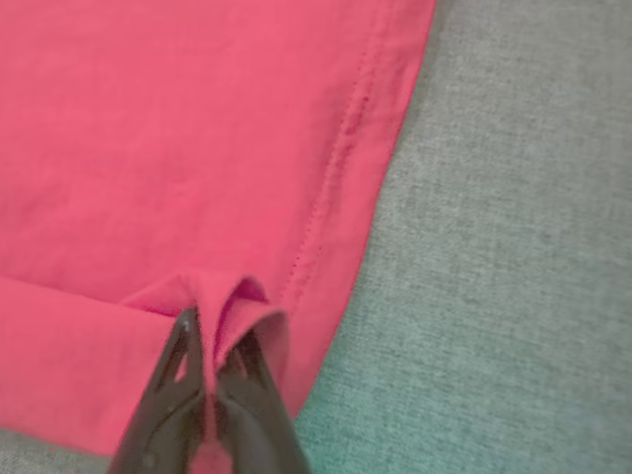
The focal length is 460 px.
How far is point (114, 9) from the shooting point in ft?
0.558

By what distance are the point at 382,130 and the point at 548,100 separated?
50 millimetres

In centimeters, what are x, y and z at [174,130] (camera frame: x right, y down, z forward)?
(-4.7, -3.6, 15.1)

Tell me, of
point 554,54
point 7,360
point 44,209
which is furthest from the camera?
point 554,54

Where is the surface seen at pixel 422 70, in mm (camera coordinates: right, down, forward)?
(32, -53, 165)

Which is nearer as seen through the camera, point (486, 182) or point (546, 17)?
point (486, 182)

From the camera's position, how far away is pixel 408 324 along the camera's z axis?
137 millimetres

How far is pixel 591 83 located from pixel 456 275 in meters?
0.074

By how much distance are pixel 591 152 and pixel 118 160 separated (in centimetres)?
14.3

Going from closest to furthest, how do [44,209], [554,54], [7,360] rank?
[7,360] → [44,209] → [554,54]

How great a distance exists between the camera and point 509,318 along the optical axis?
0.139m

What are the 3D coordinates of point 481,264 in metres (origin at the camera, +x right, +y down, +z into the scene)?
(0.045, 0.008, 0.144)

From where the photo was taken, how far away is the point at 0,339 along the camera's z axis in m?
0.116

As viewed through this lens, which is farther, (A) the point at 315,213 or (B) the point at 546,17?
(B) the point at 546,17

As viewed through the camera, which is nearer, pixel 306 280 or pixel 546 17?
pixel 306 280

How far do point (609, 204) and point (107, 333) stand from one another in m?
0.145

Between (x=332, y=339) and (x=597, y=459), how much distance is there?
72 mm

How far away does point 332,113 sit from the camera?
0.154 metres

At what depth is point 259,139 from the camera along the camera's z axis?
0.493 ft

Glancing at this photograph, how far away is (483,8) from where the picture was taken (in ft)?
0.567

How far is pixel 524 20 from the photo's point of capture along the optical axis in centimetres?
17.2

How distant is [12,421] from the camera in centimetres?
11.5

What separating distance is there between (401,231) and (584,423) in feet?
0.223
